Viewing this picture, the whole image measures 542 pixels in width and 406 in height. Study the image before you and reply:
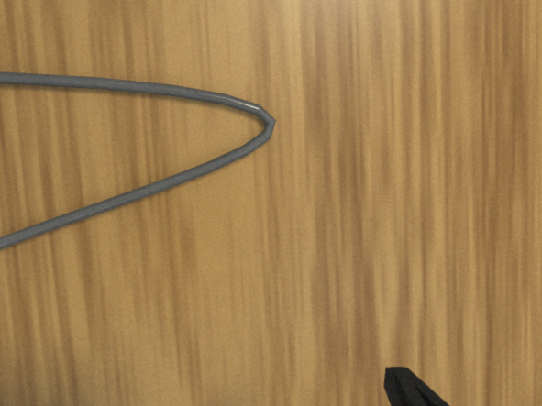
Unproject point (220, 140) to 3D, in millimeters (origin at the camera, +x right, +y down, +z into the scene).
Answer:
(-19, -23, 175)

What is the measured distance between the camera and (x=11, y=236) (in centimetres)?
16.5

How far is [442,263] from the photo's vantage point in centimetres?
19.3

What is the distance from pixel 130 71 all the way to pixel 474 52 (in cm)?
13.2

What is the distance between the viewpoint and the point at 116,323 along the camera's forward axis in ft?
0.581

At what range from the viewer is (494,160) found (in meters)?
0.191

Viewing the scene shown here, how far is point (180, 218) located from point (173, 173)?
17 mm

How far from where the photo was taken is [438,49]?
0.183 m

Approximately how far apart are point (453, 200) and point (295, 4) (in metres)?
0.098

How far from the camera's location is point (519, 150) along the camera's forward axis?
0.192 metres

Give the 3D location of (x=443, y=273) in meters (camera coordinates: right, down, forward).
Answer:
(0.070, 0.029, 0.193)

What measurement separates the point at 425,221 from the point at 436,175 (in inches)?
0.74

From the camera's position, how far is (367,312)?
0.191 m

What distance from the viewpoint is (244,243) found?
181mm

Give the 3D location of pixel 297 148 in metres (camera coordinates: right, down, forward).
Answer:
(0.010, -0.021, 0.180)

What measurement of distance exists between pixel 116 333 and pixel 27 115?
86 mm

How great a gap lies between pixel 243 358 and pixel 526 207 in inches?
5.16

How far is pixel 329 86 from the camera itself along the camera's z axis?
17.9 cm
